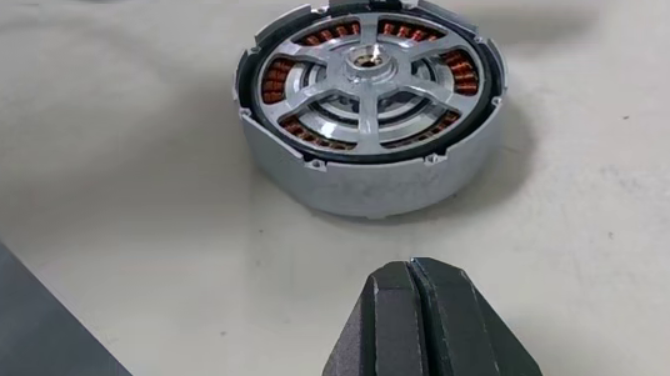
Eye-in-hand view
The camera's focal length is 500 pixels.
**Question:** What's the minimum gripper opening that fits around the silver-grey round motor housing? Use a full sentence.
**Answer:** Edge to edge, the silver-grey round motor housing spans 8.8 cm.

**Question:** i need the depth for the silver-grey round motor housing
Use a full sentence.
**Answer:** The silver-grey round motor housing sits 16.8 cm from the camera.

